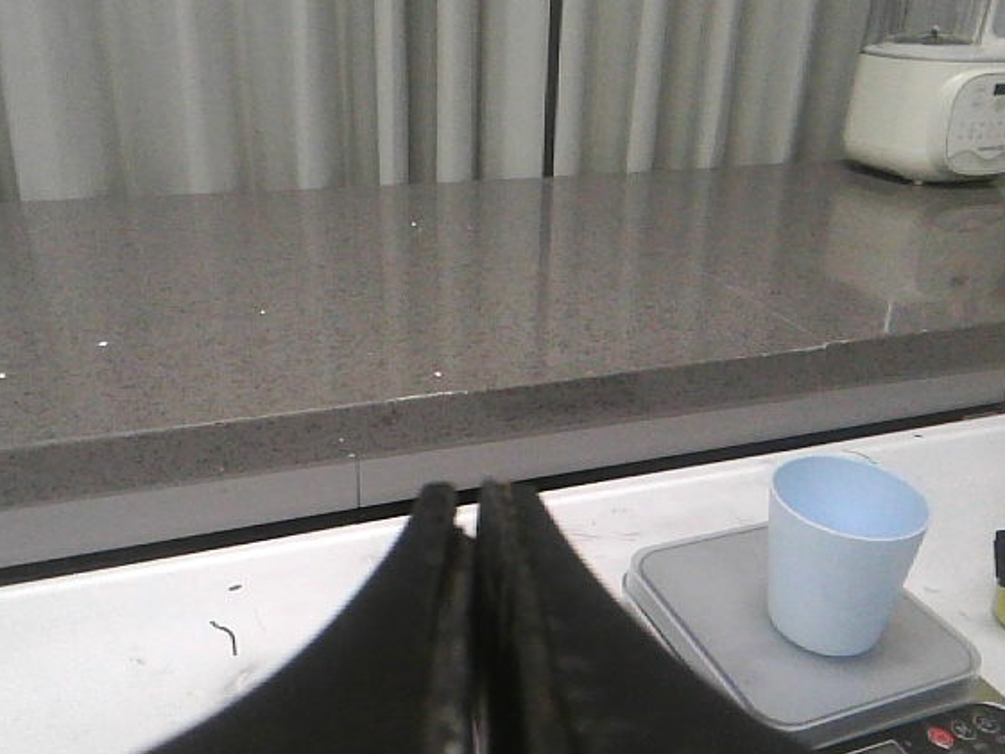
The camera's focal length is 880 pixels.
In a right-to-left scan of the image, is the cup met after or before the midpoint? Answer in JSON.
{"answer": "before"}
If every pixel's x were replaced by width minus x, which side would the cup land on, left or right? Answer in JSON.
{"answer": "left"}
